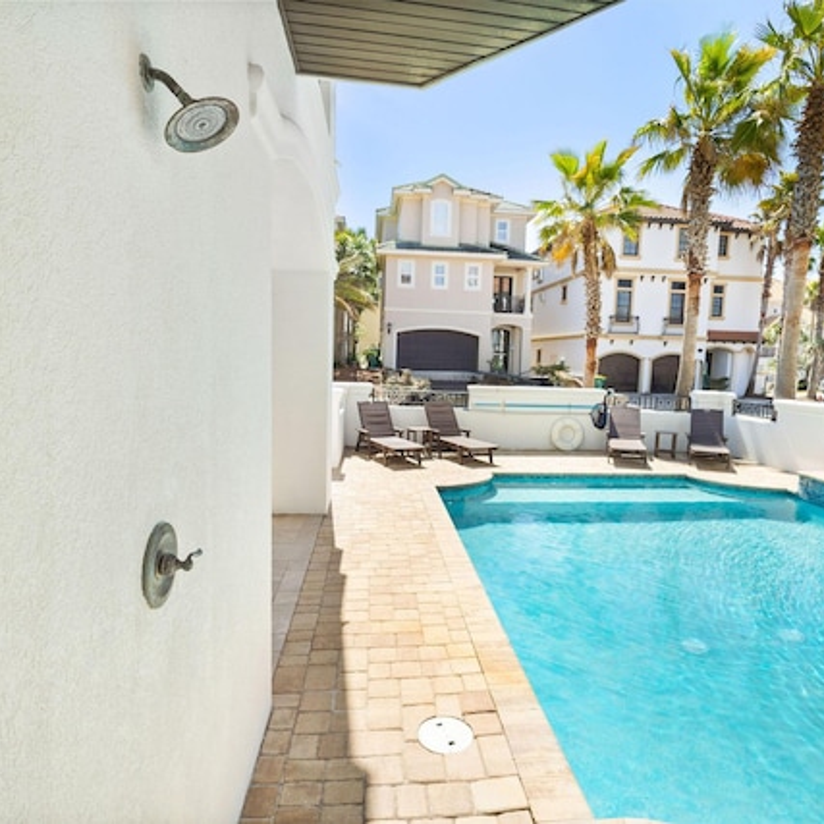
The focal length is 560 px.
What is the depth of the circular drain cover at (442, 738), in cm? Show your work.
Opposite edges: (417, 735), (474, 735)
True span ≈ 38.1 cm
Span in the image = 474 - 417 = 57 px
Distance = focal length * true span / span in the image = 560 * 38.1 / 57 = 374.3 cm
